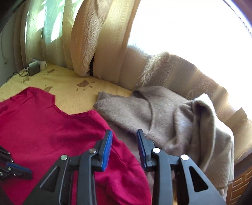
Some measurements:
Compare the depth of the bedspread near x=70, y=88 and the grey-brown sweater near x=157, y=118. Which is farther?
bedspread

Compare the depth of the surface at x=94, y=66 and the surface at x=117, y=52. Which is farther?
surface at x=94, y=66

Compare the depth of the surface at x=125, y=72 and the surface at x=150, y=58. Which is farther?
surface at x=125, y=72

